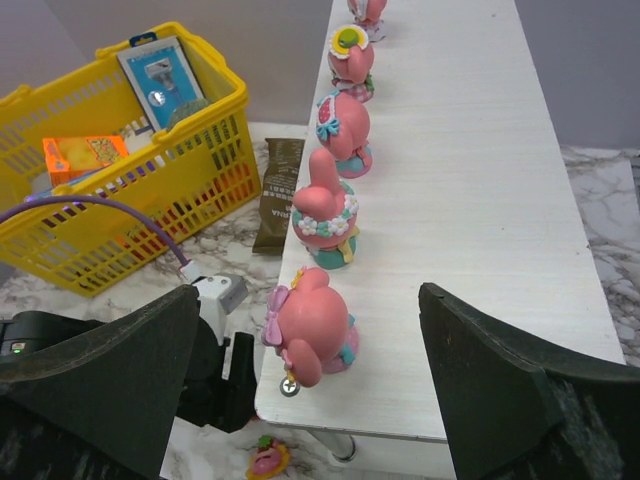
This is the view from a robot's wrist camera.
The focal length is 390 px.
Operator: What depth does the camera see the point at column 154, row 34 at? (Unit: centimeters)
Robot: Approximately 72 centimeters.
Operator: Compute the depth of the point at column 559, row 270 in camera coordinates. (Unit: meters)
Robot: Approximately 0.24 meters.
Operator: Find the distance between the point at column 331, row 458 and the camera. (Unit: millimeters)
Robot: Approximately 511 millimeters.
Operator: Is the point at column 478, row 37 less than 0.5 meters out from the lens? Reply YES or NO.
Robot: YES.
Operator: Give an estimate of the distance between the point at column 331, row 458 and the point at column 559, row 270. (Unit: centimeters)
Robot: Approximately 40 centimeters.
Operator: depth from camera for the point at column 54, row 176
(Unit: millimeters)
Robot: Approximately 671 millimeters.
